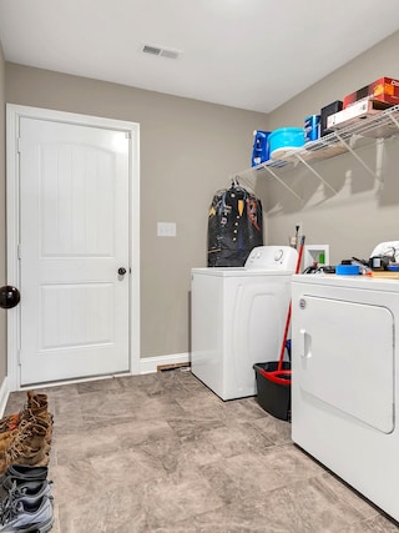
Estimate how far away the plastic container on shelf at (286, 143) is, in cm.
297.9
